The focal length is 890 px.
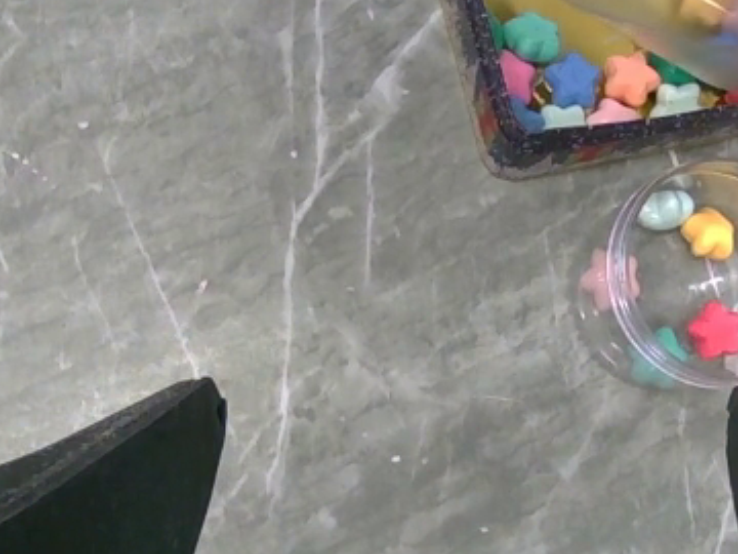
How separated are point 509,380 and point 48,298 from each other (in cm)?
17.7

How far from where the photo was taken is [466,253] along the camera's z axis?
358mm

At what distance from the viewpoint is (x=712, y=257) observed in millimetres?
358

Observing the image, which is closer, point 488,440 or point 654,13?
point 488,440

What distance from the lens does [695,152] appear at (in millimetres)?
371

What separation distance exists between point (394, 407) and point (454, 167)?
0.10 metres

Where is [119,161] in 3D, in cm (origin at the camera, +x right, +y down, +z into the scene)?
(-9.3, -4.4, 35.6)

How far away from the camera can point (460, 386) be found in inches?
13.80

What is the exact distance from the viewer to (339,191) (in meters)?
0.36

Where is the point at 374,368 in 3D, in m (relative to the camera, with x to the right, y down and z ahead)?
(0.003, 0.036, 0.350)

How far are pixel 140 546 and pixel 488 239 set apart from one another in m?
0.26

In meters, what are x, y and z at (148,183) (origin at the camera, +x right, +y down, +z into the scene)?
(-0.082, -0.035, 0.356)

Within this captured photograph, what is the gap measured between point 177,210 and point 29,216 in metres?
0.05

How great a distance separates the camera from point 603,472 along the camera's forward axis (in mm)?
349

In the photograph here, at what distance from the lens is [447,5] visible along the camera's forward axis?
370 mm

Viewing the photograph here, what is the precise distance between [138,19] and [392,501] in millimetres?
212

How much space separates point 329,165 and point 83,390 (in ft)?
0.41

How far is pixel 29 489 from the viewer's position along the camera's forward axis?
101mm

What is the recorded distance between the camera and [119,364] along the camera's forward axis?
0.34 meters

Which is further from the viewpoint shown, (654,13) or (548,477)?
(654,13)
